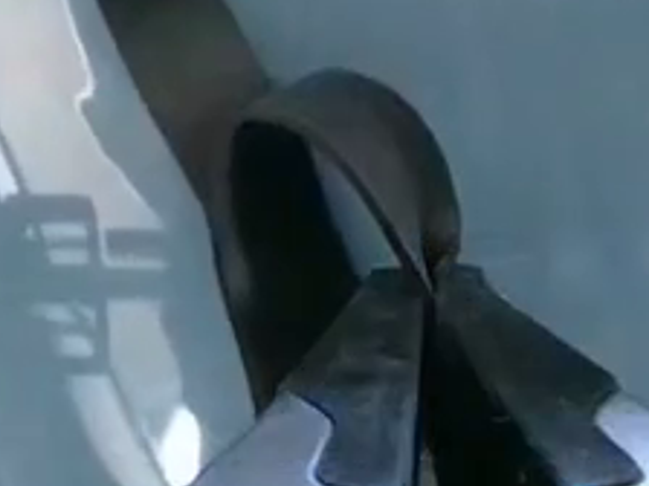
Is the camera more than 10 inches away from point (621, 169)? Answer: no
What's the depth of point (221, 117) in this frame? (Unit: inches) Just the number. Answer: 5.8
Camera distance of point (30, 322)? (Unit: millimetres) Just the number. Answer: 157
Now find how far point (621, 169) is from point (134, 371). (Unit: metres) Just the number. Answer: 0.089
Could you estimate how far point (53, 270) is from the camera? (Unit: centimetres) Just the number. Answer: 15.6
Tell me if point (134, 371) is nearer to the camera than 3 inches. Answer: no
